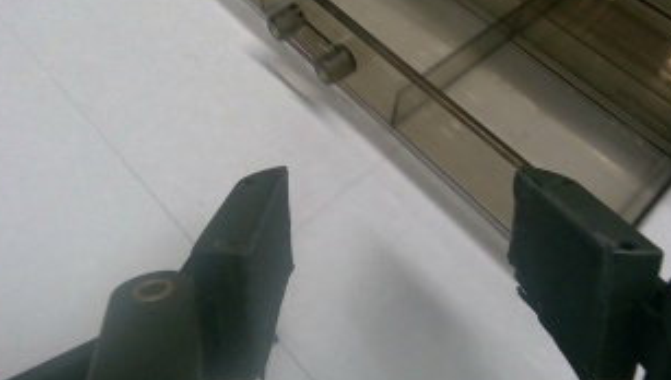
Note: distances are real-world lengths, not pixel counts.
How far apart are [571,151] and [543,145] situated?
10mm

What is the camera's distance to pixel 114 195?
14.5 centimetres

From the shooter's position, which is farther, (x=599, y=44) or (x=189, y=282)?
(x=599, y=44)

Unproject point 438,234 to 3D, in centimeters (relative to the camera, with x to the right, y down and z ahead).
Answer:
(3.1, 1.3, 14.3)

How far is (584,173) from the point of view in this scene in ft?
0.51

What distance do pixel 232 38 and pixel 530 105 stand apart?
0.11 metres

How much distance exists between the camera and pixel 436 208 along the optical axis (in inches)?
5.79

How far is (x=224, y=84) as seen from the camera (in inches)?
6.59

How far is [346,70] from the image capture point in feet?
0.50

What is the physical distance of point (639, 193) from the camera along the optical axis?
6.03 inches

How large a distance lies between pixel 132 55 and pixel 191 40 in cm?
2.1

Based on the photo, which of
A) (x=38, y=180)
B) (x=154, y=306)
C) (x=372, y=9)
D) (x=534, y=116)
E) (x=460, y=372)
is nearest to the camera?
(x=154, y=306)

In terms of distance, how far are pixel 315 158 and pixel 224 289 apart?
88 mm

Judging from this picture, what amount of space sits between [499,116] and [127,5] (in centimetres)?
14.6

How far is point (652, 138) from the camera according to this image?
6.46 inches

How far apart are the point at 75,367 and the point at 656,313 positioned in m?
0.08

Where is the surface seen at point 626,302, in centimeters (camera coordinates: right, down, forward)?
(4.3, 1.7, 6.8)

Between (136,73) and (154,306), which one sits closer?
(154,306)

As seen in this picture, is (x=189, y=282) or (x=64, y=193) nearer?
(x=189, y=282)

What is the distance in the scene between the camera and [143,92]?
0.16 meters

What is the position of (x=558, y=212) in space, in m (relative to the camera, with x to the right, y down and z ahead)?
(0.037, 0.004, 0.078)

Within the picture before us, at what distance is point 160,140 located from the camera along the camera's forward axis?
155 mm

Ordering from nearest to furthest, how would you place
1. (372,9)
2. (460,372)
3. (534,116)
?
1. (460,372)
2. (534,116)
3. (372,9)
